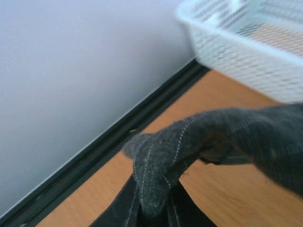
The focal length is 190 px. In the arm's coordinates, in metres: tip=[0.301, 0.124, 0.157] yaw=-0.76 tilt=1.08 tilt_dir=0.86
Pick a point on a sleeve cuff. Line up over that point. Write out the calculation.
Sleeve cuff: at (151, 185)
Spot straight below the gripper: (164, 220)
Offset right in the picture ~ 0.003 m
Offset up in the picture ~ -0.010 m (measured parallel to the ground, though from here the point appears above the landing spot)
Picture right, in the arm's axes = (cos(yaw), sin(yaw)) = (cos(-0.76), sin(-0.76)) = (0.725, -0.689)
Picture up, in the arm's axes = (-sin(yaw), cos(yaw)) = (0.689, 0.725)
Move = offset right * picture right + offset up * picture up = 0.003 * (0.725, -0.689) + (-0.010) * (0.689, 0.725) = (-0.005, -0.009) m
Target = tip + move = (0.301, 0.124) + (-0.005, -0.009) = (0.296, 0.115) m
Distance to move = sqrt((-0.005)**2 + (-0.009)**2) = 0.010 m
Lined up to begin with (within 0.02 m)? 0.010 < 0.02, so yes
